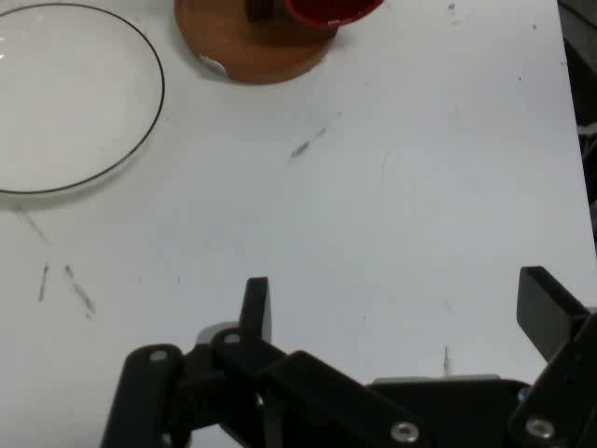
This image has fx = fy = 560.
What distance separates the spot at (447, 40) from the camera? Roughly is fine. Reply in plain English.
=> I'd estimate 21 in.
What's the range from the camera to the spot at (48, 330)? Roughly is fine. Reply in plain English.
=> 15 in, roughly.
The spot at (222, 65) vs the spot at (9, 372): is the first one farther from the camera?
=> yes
